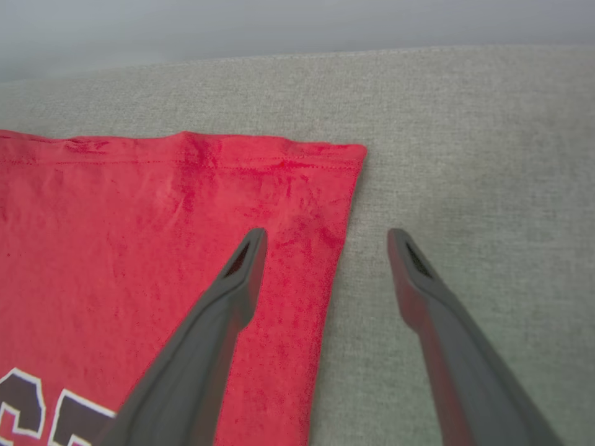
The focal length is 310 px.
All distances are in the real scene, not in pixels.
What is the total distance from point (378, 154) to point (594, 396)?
149 mm

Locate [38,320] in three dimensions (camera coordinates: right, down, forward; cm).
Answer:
(-16.0, 6.0, 19.3)

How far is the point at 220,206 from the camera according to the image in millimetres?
183

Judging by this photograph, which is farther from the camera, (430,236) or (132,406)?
(430,236)

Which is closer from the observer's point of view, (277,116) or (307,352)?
(307,352)

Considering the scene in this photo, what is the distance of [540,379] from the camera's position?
12.0 cm

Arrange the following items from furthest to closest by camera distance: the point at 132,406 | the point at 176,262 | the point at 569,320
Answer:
the point at 176,262, the point at 569,320, the point at 132,406

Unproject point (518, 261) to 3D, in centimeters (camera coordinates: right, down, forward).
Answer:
(10.4, 1.8, 13.4)

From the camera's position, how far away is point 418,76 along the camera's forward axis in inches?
6.86

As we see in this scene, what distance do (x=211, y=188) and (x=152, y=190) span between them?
41mm

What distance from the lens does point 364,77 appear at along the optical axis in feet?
0.60

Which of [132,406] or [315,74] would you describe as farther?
[315,74]

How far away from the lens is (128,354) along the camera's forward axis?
171mm

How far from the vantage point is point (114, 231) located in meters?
0.20

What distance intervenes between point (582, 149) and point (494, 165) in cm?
4.6

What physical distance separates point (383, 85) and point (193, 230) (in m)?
0.14

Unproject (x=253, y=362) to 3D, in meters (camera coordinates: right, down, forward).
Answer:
(-0.022, 0.069, 0.152)

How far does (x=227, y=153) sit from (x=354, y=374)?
146 millimetres

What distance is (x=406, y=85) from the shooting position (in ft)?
0.57

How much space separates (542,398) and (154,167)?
9.63 inches

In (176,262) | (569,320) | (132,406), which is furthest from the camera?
(176,262)

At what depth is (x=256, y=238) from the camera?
0.325ft

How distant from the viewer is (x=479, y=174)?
5.87 inches
